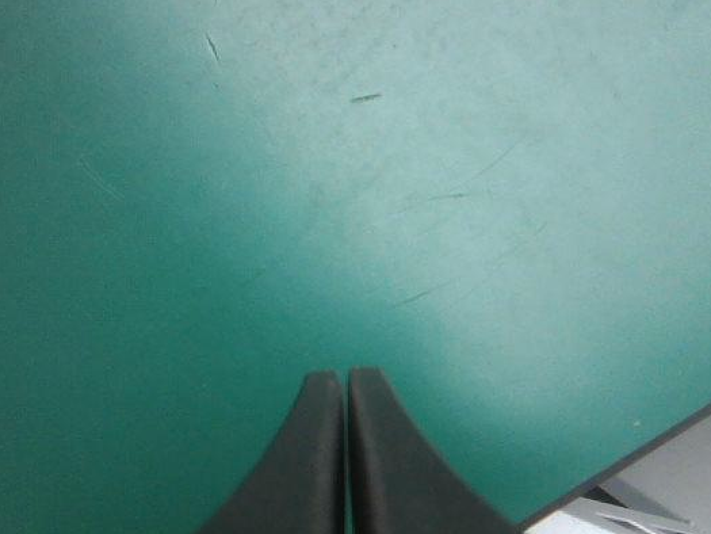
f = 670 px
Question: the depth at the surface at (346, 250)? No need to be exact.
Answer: About 0.21m

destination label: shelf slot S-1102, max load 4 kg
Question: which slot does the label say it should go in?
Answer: it should go in shelf slot S-1102.

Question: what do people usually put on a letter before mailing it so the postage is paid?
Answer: a stamp

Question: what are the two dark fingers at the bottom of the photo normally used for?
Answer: they're normally used for gripping and picking things up.

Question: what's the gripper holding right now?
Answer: nothing, it looks empty

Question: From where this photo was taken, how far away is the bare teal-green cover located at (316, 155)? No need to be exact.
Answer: About 0.21m

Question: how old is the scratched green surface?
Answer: i can't tell its age from a photo.

